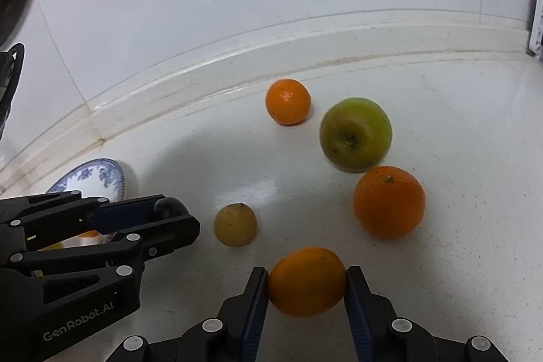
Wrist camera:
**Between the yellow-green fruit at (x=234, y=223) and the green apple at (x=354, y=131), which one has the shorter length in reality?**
yellow-green fruit

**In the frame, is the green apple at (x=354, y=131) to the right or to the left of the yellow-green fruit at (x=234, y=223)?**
right

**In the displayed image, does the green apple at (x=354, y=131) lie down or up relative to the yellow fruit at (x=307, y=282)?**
up

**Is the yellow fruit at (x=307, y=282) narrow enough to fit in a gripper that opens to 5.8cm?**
Yep.

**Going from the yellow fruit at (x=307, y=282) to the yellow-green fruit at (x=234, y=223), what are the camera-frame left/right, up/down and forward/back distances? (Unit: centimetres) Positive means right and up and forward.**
[-4.1, +2.0, +4.6]

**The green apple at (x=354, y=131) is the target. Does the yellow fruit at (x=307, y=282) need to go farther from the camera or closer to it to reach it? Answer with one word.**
farther

